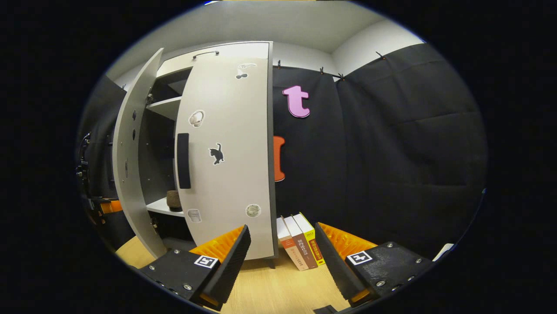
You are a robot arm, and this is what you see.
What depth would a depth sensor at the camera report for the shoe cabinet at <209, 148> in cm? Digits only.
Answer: 32.6
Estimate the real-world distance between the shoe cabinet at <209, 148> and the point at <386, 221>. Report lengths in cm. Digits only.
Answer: 109.0
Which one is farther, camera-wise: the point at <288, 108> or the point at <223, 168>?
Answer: point at <288, 108>
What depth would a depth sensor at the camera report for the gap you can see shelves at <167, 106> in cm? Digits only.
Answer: 40.2
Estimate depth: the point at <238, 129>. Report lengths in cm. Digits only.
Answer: 35.0
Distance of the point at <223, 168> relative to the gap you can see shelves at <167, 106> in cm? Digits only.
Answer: 43.3
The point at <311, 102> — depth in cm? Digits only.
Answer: 94.3
